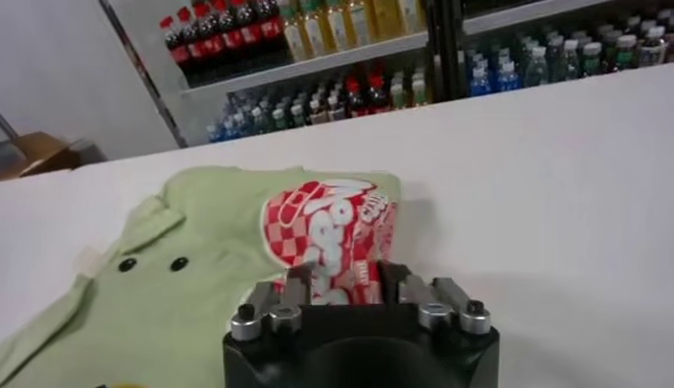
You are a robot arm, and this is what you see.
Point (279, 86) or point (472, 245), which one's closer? Point (472, 245) is closest.
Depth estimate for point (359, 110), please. Estimated at 118.1 cm.
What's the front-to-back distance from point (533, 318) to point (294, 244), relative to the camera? 4.4 cm, approximately.
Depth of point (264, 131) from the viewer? About 131.5 cm.
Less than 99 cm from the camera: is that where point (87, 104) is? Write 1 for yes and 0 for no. 0
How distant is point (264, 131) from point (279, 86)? Close to 23.4 cm.
